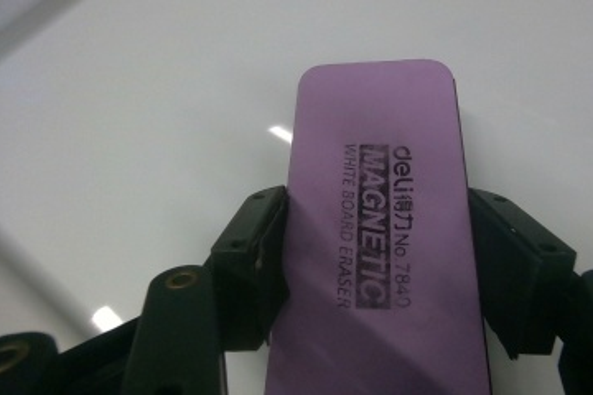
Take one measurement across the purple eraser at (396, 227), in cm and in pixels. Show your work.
Actual size ≈ 4.3 cm
Opposite edges: (287, 227), (470, 227)
Apparent size = 470 - 287 = 183 px
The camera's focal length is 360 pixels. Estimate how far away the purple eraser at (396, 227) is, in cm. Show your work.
Distance from the camera = focal length · actual size / apparent size = 360 · 4.3 / 183 = 8.5 cm
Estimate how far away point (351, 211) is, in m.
0.087
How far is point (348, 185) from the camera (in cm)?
9.0
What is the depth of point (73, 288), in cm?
12.7
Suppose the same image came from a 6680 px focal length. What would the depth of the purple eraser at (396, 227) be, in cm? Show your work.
Distance from the camera = focal length · actual size / apparent size = 6680 · 4.3 / 183 = 157.0 cm
